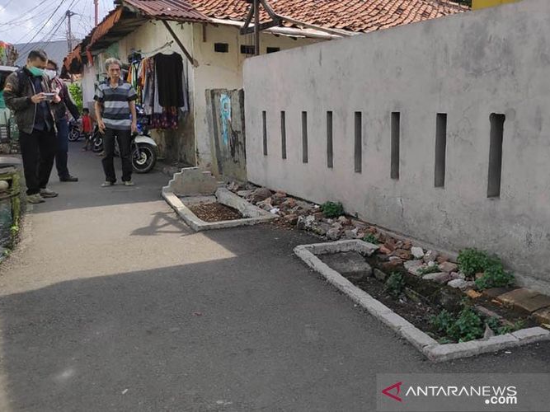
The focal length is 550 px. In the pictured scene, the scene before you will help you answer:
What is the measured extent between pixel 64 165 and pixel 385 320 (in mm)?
8155

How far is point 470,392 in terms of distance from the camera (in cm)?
306

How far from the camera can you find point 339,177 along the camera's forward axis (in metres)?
6.90

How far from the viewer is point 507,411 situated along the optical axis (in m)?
2.85

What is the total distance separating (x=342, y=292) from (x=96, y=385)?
2.15 meters

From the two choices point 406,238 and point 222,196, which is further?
point 222,196

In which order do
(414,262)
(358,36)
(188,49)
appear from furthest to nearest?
(188,49) → (358,36) → (414,262)

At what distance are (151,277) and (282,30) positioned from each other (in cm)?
706

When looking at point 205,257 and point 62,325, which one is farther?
point 205,257

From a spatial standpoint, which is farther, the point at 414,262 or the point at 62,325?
the point at 414,262

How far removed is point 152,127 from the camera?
12.1 metres

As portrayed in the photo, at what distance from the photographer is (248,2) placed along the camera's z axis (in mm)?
9523

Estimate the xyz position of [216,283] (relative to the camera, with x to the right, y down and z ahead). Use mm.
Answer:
(-522, 695, 4942)

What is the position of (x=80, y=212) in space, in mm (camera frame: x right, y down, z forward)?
(-2798, 89, 7998)

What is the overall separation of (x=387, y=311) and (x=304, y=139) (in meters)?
4.00

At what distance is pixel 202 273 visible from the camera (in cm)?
524

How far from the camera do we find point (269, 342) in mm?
3782

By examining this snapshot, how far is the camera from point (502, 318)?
156 inches

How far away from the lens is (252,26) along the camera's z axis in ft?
33.0

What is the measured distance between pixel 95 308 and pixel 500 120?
11.9 feet

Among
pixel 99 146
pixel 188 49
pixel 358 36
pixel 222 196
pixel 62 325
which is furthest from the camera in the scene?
pixel 99 146

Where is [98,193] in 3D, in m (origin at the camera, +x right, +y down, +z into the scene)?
(-2.99, -0.22, 9.43)

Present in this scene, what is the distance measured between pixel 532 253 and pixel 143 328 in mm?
3014
